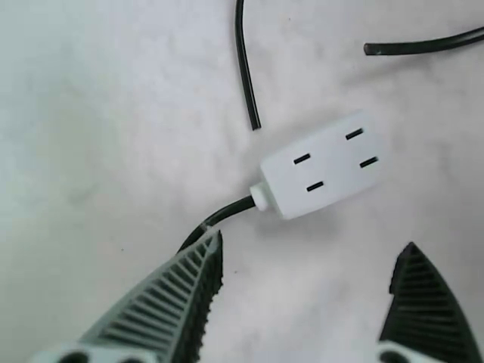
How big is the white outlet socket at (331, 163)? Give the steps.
Physical size ≈ 5.4 cm
Edges: (254, 200), (382, 140)
Size in pixels = √((382 − 254)² + (200 − 140)²) = 141 px
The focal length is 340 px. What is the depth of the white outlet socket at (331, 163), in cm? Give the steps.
Depth = focal length × physical size ÷ size in pixels = 340 × 5.4 ÷ 141 = 13.0 cm
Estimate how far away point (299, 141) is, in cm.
13.2
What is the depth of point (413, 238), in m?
0.139
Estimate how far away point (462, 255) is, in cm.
13.6
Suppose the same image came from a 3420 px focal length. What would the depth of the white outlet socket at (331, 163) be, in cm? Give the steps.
Depth = focal length × physical size ÷ size in pixels = 3420 × 5.4 ÷ 141 = 131.0 cm
